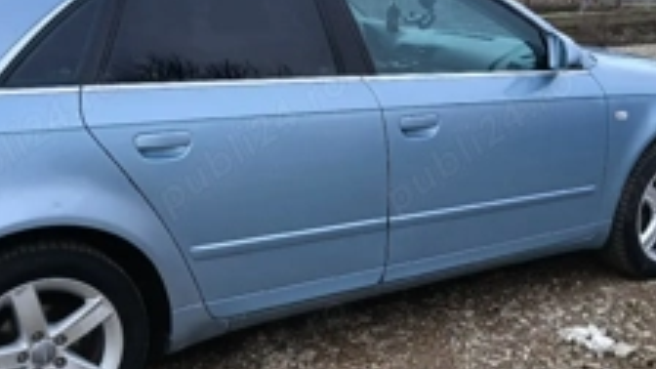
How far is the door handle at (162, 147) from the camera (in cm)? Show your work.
Opposite edges: (135, 146), (190, 144)
True size ~ 15.4 cm
Size in pixels = sqrt((190 - 135)**2 + (146 - 144)**2) = 55 px
Focal length ~ 880 px
Distance = focal length * true size / size in pixels = 880 * 15.4 / 55 = 246.4 cm
